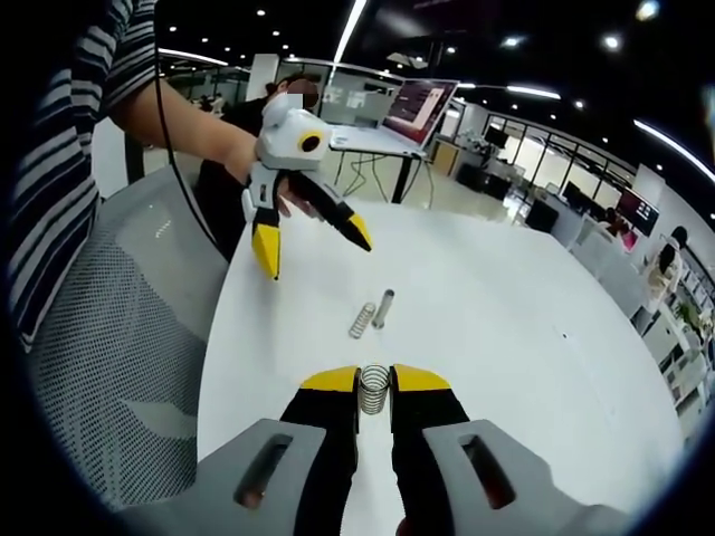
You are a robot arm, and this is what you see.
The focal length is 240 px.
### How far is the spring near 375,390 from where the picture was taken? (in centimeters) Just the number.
10.9

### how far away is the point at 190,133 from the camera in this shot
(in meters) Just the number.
0.204

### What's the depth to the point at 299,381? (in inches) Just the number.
8.2

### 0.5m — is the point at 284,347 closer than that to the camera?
yes

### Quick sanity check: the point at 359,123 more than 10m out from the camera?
no

